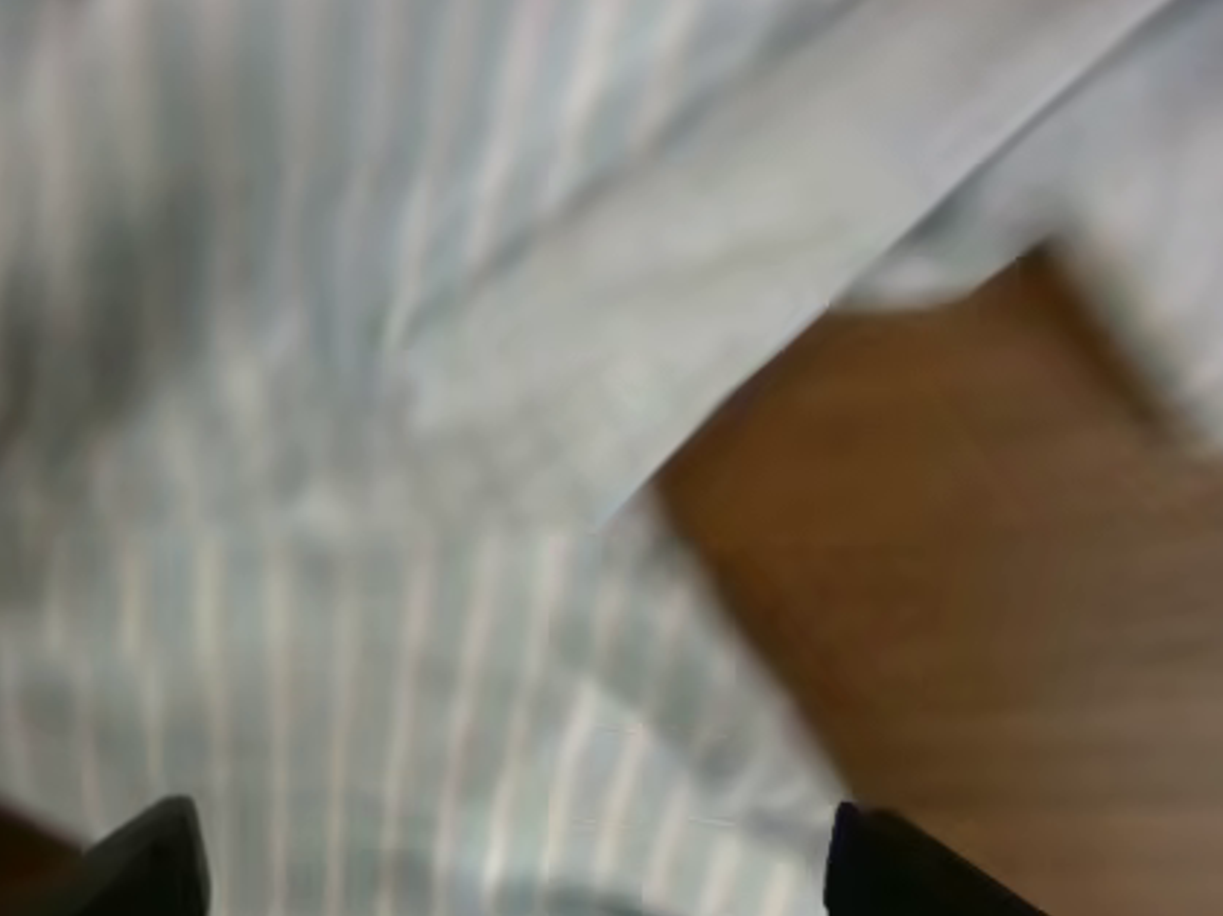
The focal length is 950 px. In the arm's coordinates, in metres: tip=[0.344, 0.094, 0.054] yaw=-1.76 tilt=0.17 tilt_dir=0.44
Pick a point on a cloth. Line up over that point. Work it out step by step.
Cloth: at (325, 258)
Spot straight below the gripper: (581, 598)
Offset right in the image ~ -0.041 m
Offset up in the image ~ 0.054 m
Image right, in the arm's axes = (cos(yaw), sin(yaw)) = (cos(-1.76), sin(-1.76)) = (-0.188, -0.982)
Image up, in the arm's axes = (-sin(yaw), cos(yaw)) = (0.982, -0.188)
Move = offset right * image right + offset up * image up = -0.041 * (-0.188, -0.982) + 0.054 * (0.982, -0.188) = (0.061, 0.030) m
New position = tip + move = (0.344, 0.094) + (0.061, 0.030) = (0.405, 0.124) m
Length of the move = sqrt(0.061**2 + 0.030**2) = 0.068 m
Already lined up (within 0.02 m)? 0.068 >= 0.02, so no
